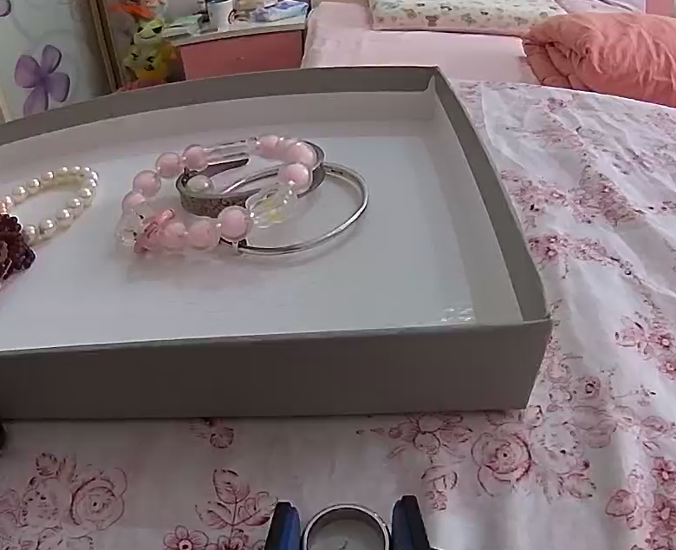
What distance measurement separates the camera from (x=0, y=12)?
4.204 ft

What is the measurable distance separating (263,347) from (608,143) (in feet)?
0.85

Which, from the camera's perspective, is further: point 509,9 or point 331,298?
point 509,9

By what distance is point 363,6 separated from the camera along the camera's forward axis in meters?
1.82

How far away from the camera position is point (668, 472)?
0.12 meters

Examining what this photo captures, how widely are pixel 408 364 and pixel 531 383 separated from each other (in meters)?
0.04

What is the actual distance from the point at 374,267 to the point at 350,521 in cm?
9.6

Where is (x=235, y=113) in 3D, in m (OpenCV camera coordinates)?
(-0.057, -0.093, 0.291)

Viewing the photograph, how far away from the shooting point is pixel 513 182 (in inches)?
9.53

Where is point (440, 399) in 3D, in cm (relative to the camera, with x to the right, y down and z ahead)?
(2.7, 3.2, 13.6)

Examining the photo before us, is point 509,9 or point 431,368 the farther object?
point 509,9

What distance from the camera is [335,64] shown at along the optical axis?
1.33 metres

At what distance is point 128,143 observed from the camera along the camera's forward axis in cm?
29.5

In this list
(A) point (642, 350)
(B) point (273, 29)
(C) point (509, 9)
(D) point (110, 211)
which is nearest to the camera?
(A) point (642, 350)

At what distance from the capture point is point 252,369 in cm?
12.8

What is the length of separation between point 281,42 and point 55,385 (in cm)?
183.2

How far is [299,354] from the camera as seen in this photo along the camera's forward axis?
4.90 inches

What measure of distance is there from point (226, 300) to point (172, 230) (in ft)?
0.13

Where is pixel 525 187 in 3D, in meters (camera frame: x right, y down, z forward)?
(0.086, -0.043, 0.238)

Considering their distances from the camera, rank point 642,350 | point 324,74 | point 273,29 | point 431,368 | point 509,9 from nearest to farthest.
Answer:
point 431,368 < point 642,350 < point 324,74 < point 509,9 < point 273,29

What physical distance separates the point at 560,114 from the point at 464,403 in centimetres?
25.1

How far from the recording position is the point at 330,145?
27.2cm
